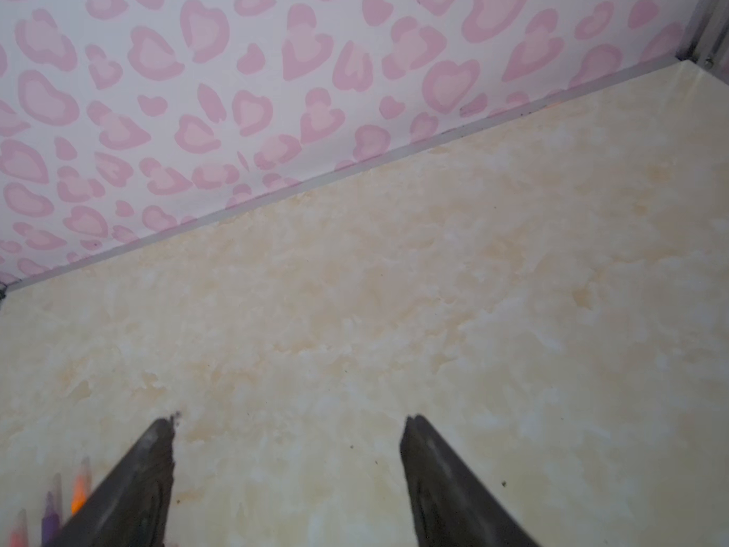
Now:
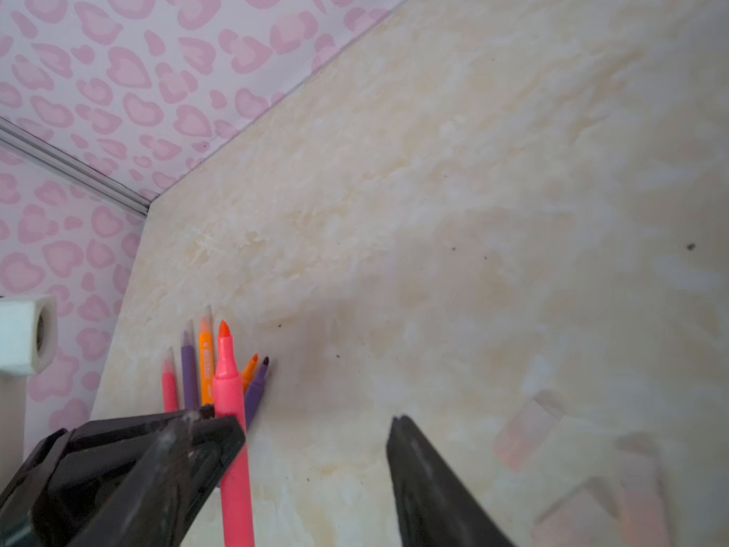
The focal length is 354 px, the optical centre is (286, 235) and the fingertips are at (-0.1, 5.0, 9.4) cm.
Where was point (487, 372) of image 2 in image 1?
out of view
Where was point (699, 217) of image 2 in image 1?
[507, 460]
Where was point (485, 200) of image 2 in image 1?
[375, 405]
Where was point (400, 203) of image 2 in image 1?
[308, 386]
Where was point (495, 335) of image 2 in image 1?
[383, 542]
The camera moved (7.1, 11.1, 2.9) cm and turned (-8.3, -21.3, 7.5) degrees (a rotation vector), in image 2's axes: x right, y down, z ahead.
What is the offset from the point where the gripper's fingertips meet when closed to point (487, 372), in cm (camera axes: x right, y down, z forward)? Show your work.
Same point in image 1: out of view, so can't triangulate
Estimated depth ≈ 22.8 cm
Right of the camera ≈ 12.9 cm
Down from the camera ≈ 8.2 cm
Offset = (right, down, depth) − fingertips = (12.9, 8.2, 22.8) − (-0.1, 5.0, 9.4) = (13.0, 3.2, 13.4) cm
Between the fingers? no
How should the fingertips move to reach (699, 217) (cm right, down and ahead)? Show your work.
Same point in image 1: (507, 460)
Lens distortion: small, but non-square pixels can throw off triangulation
Estimated depth ≈ 18.9 cm
Right of the camera = (x − centre x) × depth / focal length = (699 − 286) × 18.9 / 354 = 22.1 cm
Down from the camera = (y − centre y) × depth / focal length = (217 − 235) × 18.9 / 354 = -1.0 cm
Offset = (right, down, depth) − fingertips = (22.1, -1.0, 18.9) − (-0.1, 5.0, 9.4) = (22.2, -6.0, 9.5) cm
Between the fingers? no
